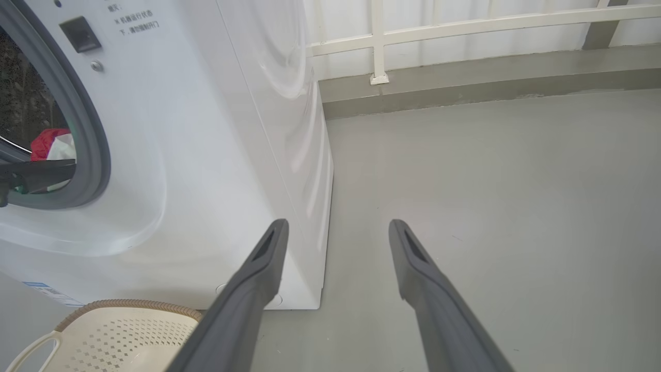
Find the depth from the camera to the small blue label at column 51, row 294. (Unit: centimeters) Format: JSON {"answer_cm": 50.2}
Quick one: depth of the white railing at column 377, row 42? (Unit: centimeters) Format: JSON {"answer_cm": 96.6}
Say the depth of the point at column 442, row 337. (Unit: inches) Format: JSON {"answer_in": 2.4}
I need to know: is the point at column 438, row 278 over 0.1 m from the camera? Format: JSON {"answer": false}
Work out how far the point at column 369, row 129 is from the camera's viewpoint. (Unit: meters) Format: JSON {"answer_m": 0.937}
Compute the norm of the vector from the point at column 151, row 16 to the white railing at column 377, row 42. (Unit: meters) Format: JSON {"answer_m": 1.013}
